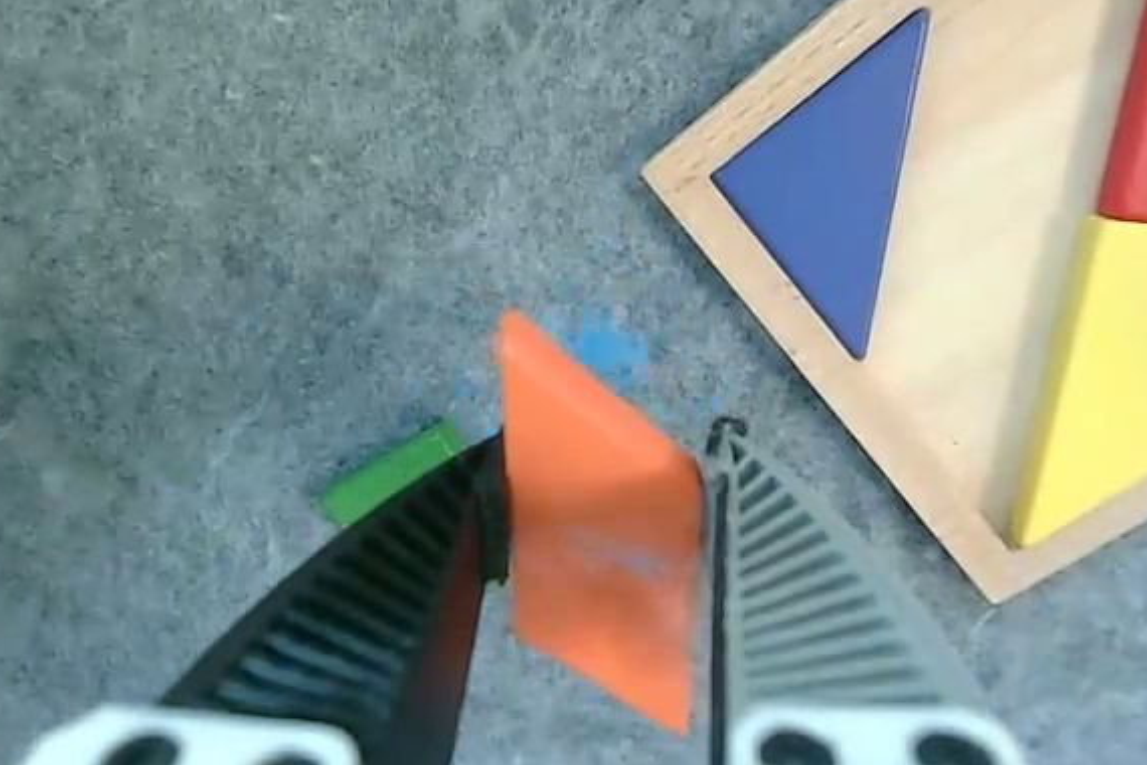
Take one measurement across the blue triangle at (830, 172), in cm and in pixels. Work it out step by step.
True span ≈ 3.0 cm
Edges: (737, 155), (895, 184)
Span in pixels = √((895 - 737)² + (184 - 155)²) = 161 px
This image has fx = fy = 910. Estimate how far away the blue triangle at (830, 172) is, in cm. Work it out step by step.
Distance from the camera = focal length × true span / span in pixels = 910 × 3.0 / 161 = 17.0 cm
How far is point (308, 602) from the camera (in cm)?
9.5
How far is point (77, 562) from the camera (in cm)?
23.6
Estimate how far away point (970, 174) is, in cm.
17.7
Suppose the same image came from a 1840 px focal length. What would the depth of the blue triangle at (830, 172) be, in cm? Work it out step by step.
Distance from the camera = focal length × true span / span in pixels = 1840 × 3.0 / 161 = 34.3 cm
